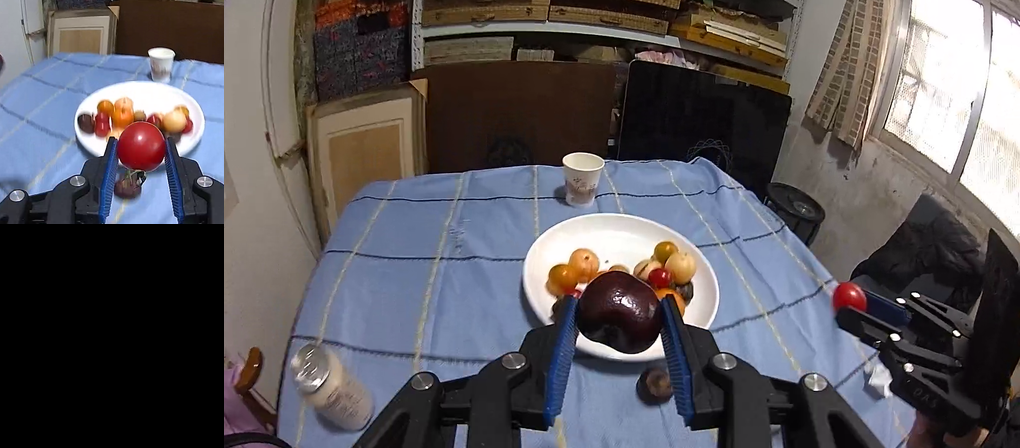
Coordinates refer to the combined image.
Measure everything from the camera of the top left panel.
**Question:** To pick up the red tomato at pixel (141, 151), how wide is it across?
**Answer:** 29 mm

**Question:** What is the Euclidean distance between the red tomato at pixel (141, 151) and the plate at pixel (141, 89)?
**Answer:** 390 mm

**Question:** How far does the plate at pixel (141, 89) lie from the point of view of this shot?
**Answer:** 498 mm

